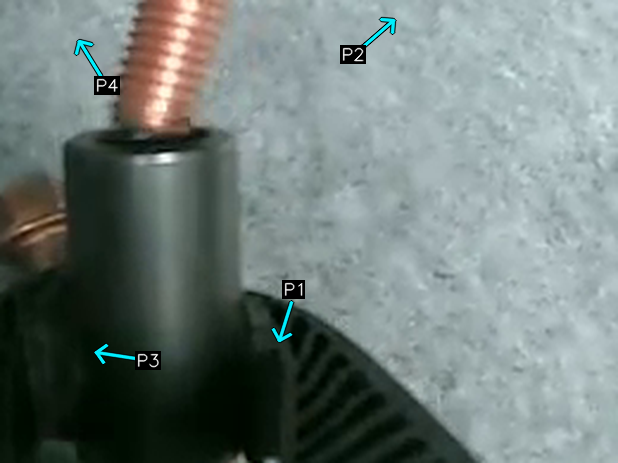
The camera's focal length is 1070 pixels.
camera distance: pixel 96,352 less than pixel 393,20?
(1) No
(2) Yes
(2)
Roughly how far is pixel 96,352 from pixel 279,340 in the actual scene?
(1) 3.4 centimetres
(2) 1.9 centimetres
(2)
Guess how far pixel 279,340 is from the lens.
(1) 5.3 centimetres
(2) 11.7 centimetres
(2)
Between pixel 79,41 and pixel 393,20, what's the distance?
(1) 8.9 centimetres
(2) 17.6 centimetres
(1)
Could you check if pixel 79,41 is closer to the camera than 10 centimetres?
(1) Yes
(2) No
(2)
